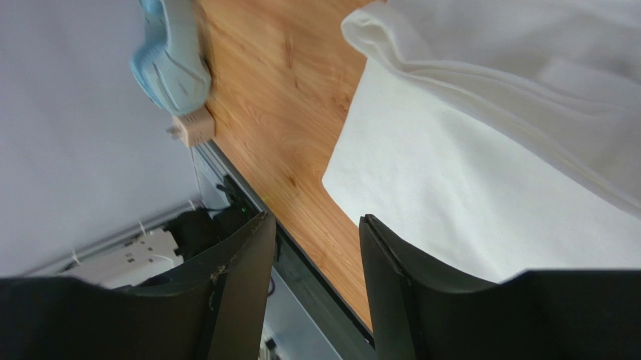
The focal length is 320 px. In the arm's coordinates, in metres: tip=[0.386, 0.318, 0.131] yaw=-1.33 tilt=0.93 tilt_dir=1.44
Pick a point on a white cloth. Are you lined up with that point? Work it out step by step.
White cloth: at (493, 121)
Where the gripper would land if lowered vertically: (459, 140)
Gap right in the image: about 0.019 m
Gap up in the image: about 0.021 m
Image right, in the arm's axes = (cos(yaw), sin(yaw)) = (cos(-1.33), sin(-1.33)) = (0.238, -0.971)
Image up, in the arm's axes = (-sin(yaw), cos(yaw)) = (0.971, 0.238)
Move = gap right * image right + gap up * image up = 0.019 * (0.238, -0.971) + 0.021 * (0.971, 0.238) = (0.025, -0.013) m
Goal = tip + move = (0.386, 0.318) + (0.025, -0.013) = (0.411, 0.305) m
Length of the move = sqrt(0.025^2 + (-0.013)^2) = 0.028 m
Lined up (within 0.02 m)? 0.028 >= 0.02, so no
